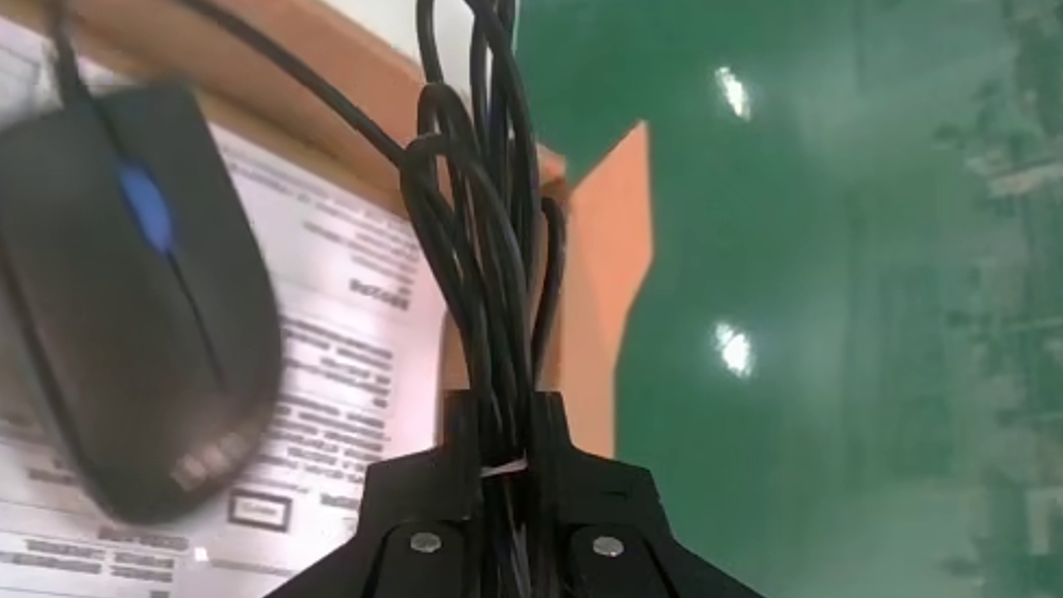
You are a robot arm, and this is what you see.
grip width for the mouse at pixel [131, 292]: 7 cm
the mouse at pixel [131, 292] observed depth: 24 cm
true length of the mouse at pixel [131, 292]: 11 cm
